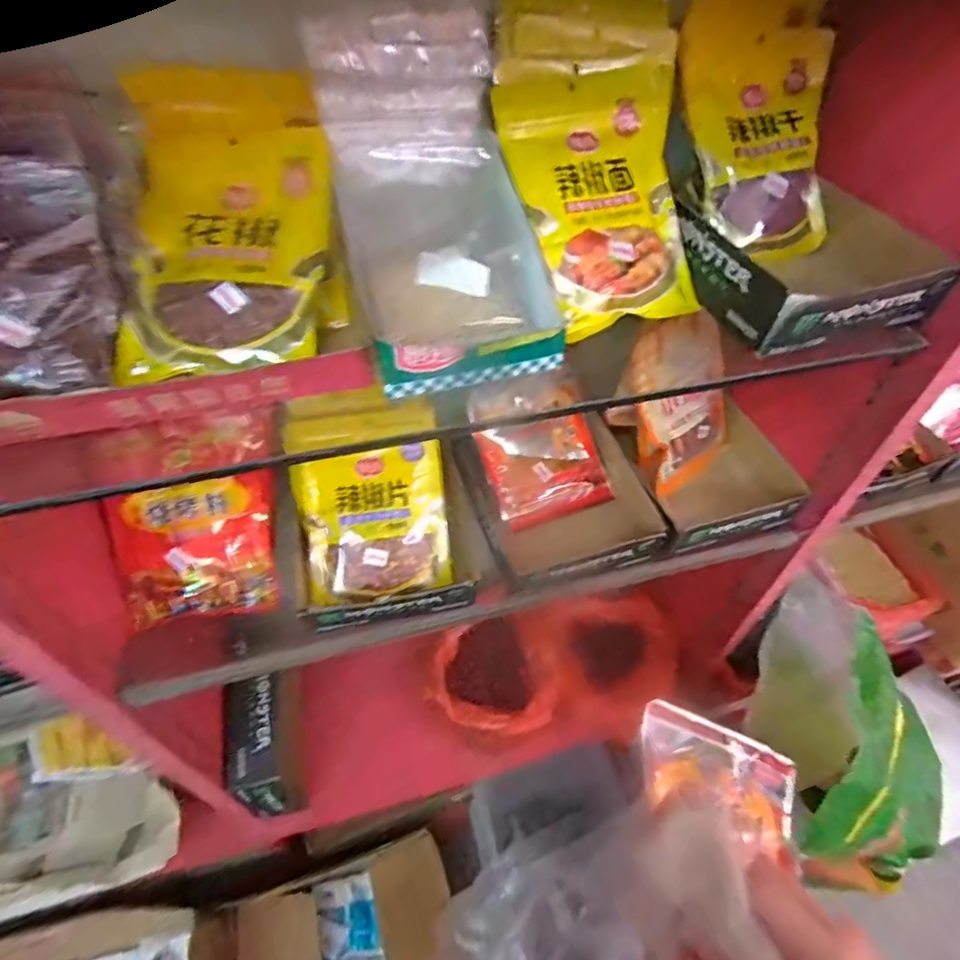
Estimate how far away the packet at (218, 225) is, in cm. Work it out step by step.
Edge pixels: (232, 68), (232, 371)
Actual span: about 22.7 cm
Span in pixels = 371 - 68 = 303 px
Focal length: about 560 px
Distance = focal length * actual span / span in pixels = 560 * 22.7 / 303 = 42.0 cm
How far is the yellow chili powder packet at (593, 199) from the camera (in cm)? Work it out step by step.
Edge pixels: (558, 16), (587, 338)
Actual span: about 27.4 cm
Span in pixels = sqrt((587 - 558)^2 + (338 - 16)^2) = 323 px
Distance = focal length * actual span / span in pixels = 560 * 27.4 / 323 = 47.5 cm
